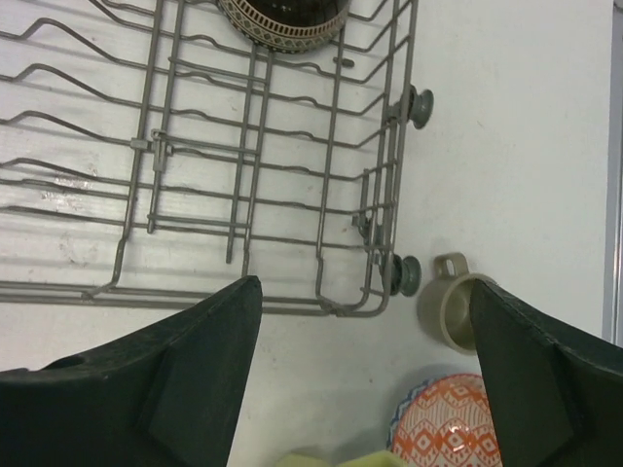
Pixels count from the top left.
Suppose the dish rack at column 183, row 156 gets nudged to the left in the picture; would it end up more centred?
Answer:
no
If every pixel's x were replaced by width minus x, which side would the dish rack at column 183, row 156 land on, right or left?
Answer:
right
